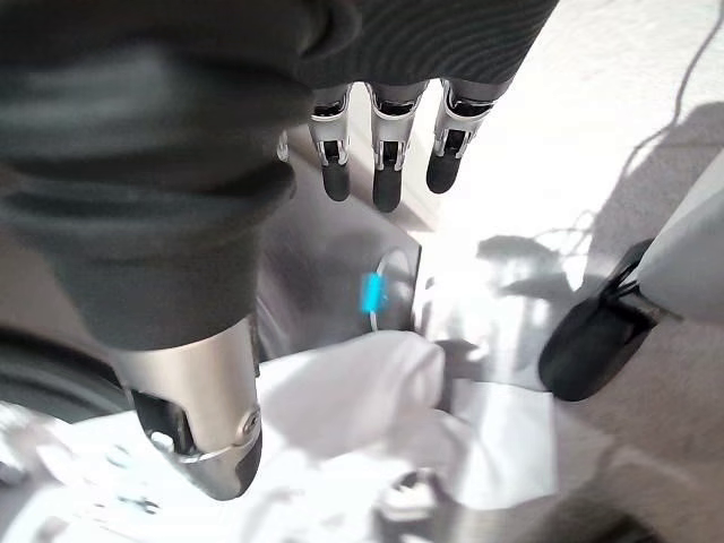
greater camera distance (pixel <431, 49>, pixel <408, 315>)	pixel <408, 315>
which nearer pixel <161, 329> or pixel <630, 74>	pixel <161, 329>
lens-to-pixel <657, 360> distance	41.7 cm
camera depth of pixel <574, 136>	48.4 cm
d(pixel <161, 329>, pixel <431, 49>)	7.7 cm
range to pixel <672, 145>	43.6 cm
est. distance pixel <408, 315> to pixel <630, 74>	42.5 cm
